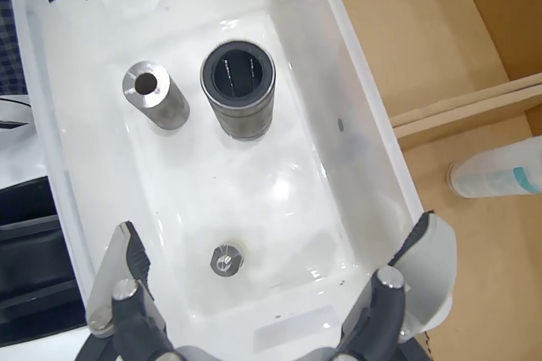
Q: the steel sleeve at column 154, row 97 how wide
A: 3.4 cm.
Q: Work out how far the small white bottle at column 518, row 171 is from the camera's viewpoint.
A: 15.4 cm.
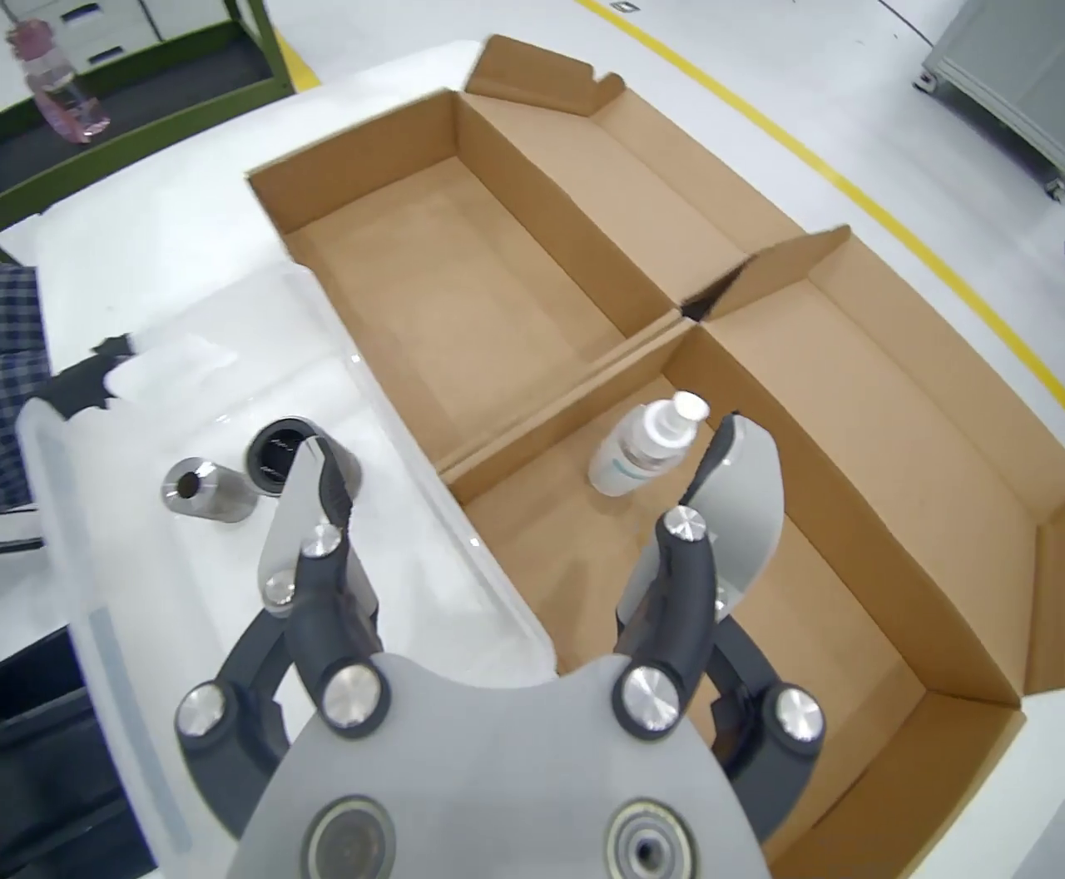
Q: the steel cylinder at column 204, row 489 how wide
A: 3.8 cm.
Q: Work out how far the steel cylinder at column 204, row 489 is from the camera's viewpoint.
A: 25.0 cm.
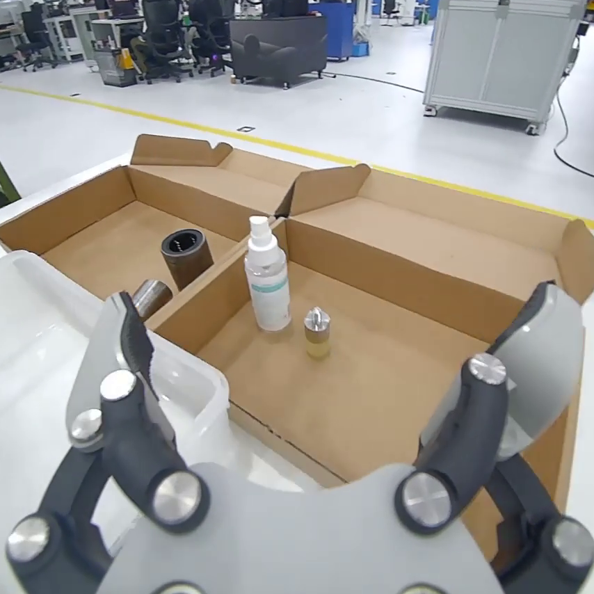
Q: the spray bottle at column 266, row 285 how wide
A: 3.8 cm.
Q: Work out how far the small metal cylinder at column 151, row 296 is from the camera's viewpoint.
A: 35.4 cm.
